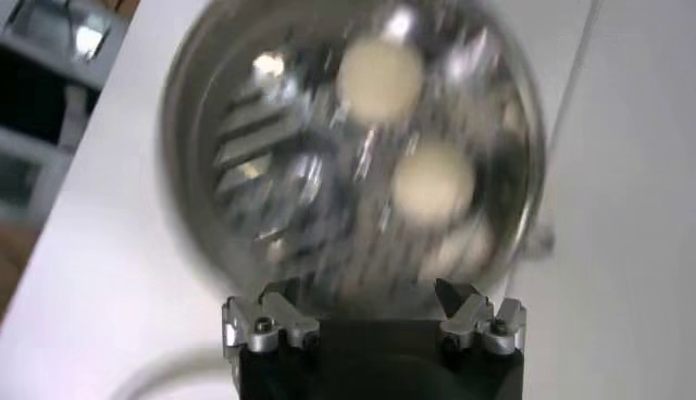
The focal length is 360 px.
point (28, 187) distance from lens (centimetres): 83.0
the steamer near (219, 120) distance from lens (centimetres): 30.6
point (216, 200) distance from lens (centimetres): 30.7
point (104, 45) distance from lens (centimetres): 88.2
point (545, 297) distance from lens (centimetres): 53.8
point (400, 100) distance from lens (centimetres): 32.2
line length the steamer near (219, 120) to point (552, 228) (centimetres): 49.7
